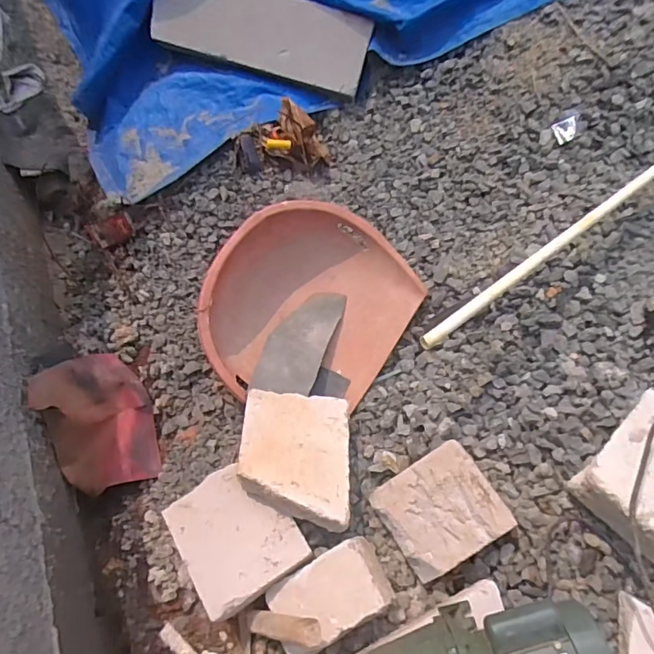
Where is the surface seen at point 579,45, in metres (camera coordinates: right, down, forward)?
(0.523, -0.584, 1.081)

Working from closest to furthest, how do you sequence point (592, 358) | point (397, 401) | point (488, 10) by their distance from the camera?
point (592, 358) < point (397, 401) < point (488, 10)

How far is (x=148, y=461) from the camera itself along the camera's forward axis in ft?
3.499

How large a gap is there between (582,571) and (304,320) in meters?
0.655

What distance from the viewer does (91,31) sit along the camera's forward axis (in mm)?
1461

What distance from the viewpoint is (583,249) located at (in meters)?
0.990

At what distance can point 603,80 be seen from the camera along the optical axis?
3.460ft

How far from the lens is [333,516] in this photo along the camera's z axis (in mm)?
866

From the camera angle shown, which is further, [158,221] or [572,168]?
[158,221]

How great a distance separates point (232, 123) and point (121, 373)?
0.680m

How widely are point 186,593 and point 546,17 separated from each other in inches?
54.26

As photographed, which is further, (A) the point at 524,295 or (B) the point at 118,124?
(B) the point at 118,124

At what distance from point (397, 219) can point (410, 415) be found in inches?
17.67

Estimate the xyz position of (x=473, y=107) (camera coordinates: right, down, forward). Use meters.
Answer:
(0.330, -0.495, 1.177)

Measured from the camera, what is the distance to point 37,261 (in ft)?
4.550

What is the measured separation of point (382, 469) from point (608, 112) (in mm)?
844

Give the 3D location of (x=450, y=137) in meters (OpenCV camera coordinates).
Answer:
(0.281, -0.432, 1.190)

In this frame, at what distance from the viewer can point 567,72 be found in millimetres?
1076

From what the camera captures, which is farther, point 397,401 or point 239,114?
point 239,114

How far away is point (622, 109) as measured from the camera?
1.053 metres

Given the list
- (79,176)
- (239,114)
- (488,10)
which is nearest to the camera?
(488,10)

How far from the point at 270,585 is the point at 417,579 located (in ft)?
0.833

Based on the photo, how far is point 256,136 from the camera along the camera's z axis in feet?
4.017
